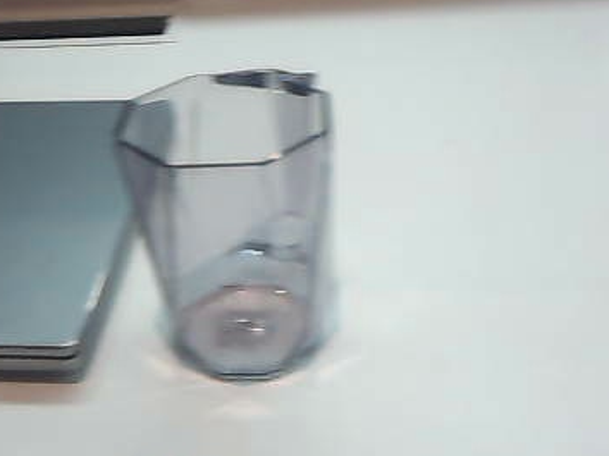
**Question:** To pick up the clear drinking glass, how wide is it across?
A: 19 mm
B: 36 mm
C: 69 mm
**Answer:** C

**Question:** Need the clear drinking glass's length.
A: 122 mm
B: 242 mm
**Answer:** A

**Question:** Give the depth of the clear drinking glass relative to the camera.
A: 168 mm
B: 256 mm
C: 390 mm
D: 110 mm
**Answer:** B

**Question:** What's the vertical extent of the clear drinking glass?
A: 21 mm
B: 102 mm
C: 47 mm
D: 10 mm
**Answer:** B

